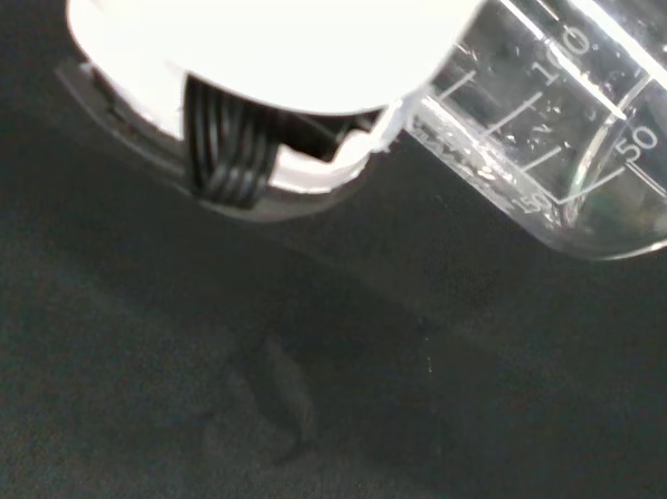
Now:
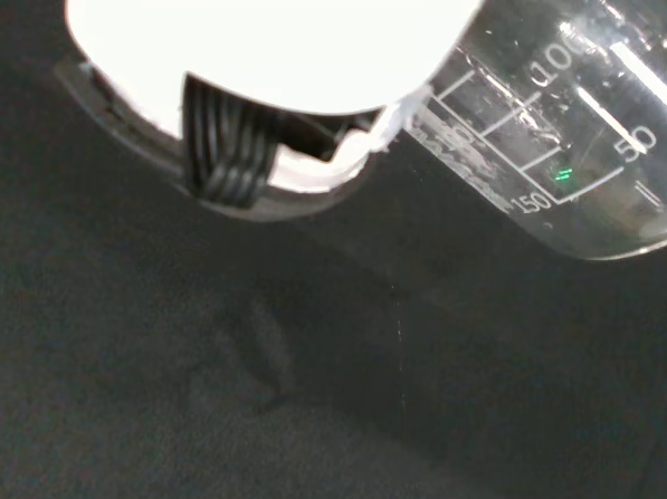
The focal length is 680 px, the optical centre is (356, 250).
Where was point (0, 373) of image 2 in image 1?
[2, 424]
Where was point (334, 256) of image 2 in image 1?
[354, 289]
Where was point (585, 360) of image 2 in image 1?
[642, 396]
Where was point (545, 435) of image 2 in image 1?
[602, 483]
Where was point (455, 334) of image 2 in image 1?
[492, 371]
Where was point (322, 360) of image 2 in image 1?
[346, 402]
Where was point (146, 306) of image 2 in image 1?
[155, 348]
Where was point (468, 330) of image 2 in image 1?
[507, 366]
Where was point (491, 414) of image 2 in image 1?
[538, 460]
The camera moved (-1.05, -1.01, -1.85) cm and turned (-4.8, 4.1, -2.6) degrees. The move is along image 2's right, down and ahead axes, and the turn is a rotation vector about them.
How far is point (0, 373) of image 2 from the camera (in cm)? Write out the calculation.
In image 1: (2, 424)
Lens distortion: small
Corrected for the turn = (2, 424) rotated by (4.8, -4.1, 2.6) degrees = (-62, 353)
Disparity in x = -62 - 0 = -62 px
Pixels from centre = -62 - 356 = -418 px
Depth = (focal length × move right - pixels from centre × move ahead) / disparity = (680 × (-1.05) - (-418) × (-1.85)) / (-62) = (-714 - 773.3) / (-62) = -1487.3 / (-62) = 24.0 cm
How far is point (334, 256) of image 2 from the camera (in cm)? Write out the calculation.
In image 1: (354, 289)
Lens distortion: small
Corrected for the turn = (354, 289) rotated by (4.8, -4.1, 2.6) degrees = (305, 231)
Disparity in x = 305 - 334 = -29 px
Pixels from centre = 305 - 356 = -51 px
Depth = (focal length × move right - pixels from centre × move ahead) / disparity = (680 × (-1.05) - (-51) × (-1.85)) / (-29) = (-714 - 94.35) / (-29) = -808.35 / (-29) = 27.9 cm
